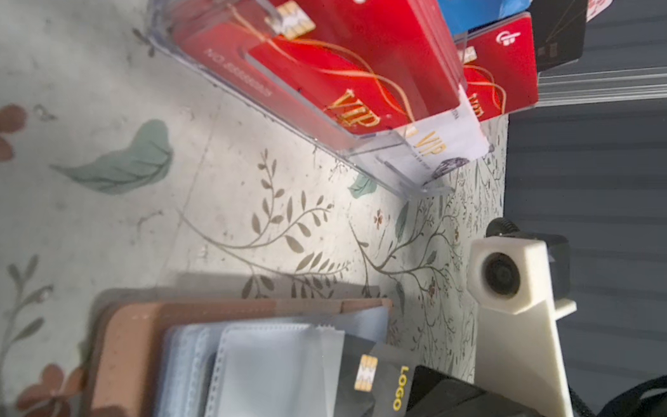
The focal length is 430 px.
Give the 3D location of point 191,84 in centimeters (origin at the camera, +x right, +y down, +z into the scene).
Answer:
(-3.8, -3.1, 11.5)

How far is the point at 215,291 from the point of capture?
0.411 ft

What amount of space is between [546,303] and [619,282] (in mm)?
593

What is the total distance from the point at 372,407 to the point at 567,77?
77.9 centimetres

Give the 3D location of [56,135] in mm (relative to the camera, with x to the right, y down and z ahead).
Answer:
(-54, -13, 86)

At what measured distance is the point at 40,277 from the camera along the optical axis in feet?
0.278

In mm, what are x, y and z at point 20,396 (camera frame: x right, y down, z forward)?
(-58, 32, 82)

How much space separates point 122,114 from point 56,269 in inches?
1.32

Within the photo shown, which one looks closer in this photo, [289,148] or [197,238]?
[197,238]

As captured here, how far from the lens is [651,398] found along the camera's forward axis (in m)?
0.226

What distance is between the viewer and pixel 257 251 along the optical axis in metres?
0.141

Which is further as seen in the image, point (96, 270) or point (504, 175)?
point (504, 175)

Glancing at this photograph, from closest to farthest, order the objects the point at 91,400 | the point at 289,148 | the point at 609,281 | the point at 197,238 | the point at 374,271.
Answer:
the point at 91,400 → the point at 197,238 → the point at 289,148 → the point at 374,271 → the point at 609,281

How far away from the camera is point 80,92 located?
0.090 m

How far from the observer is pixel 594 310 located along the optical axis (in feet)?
2.209

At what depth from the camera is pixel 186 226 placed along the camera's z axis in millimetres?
115

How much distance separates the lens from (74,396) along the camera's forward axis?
9.1 cm

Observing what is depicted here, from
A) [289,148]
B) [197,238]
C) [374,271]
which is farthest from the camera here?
[374,271]

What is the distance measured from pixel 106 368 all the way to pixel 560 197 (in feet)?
2.573

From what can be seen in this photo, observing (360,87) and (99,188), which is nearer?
(99,188)

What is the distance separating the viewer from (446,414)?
17.8 cm

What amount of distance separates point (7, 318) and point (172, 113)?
0.054m

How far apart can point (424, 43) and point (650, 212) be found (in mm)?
738
